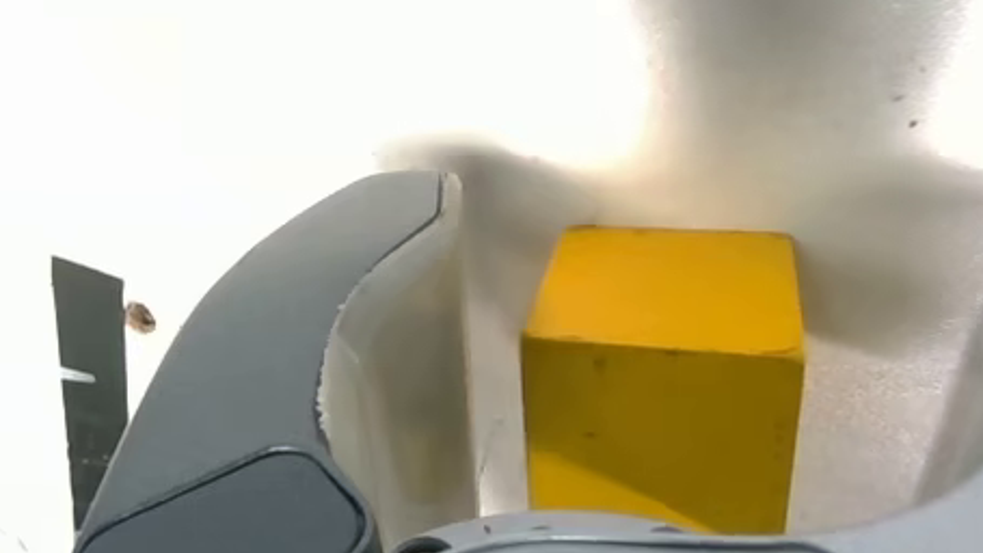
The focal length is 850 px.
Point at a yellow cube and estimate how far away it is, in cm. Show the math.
Position in the image: (666, 366)
Endpoints: (522, 375), (803, 384)
Apparent span = sqrt((803 - 522)**2 + (384 - 375)**2) = 281 px
Actual span ~ 3.9 cm
Depth = focal length * actual span / apparent span = 850 * 3.9 / 281 = 11.8 cm
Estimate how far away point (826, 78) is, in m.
0.135
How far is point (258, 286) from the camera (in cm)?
9.4
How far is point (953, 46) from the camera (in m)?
0.128
